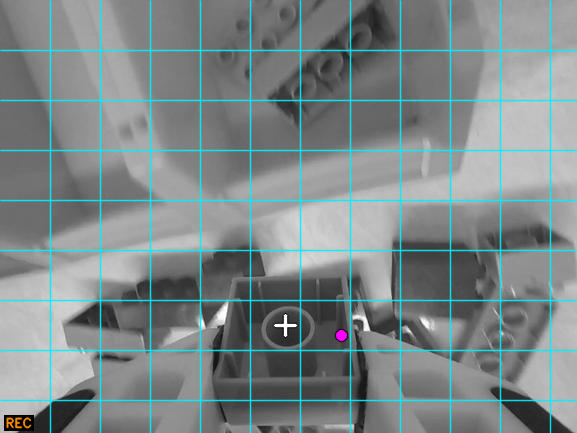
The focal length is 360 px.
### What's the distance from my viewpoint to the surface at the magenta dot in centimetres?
9.3 cm

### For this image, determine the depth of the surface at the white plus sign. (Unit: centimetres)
9.2 cm

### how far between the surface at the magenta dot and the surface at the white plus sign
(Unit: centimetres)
1.5 cm

